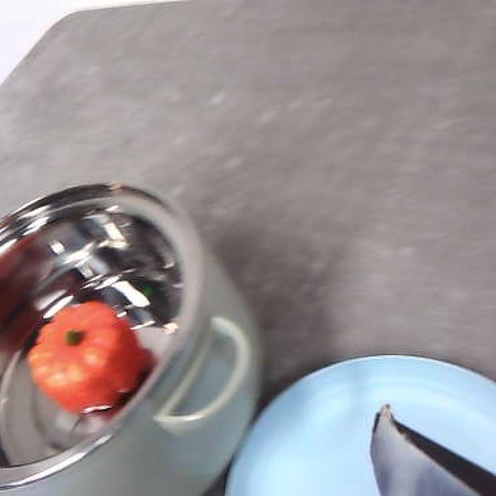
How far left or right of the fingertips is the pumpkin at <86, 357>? Left: 6.5 cm.
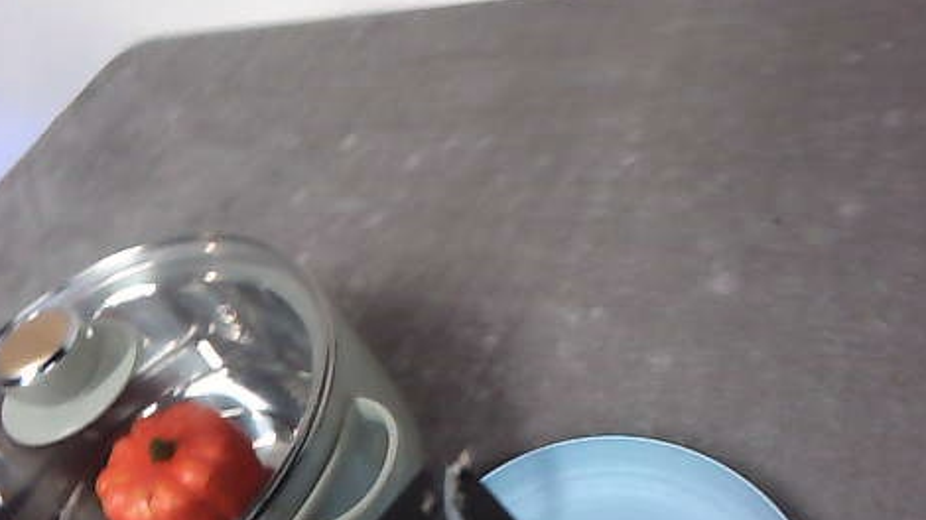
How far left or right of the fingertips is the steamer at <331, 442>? Left: 4.9 cm.
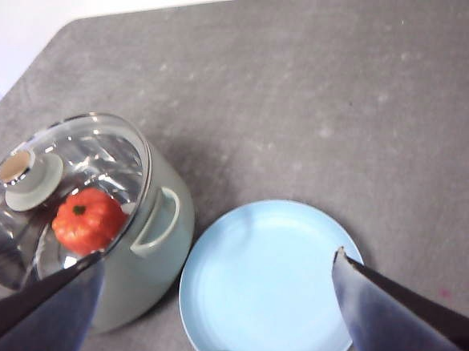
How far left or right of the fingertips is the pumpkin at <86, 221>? Left: 14.6 cm.
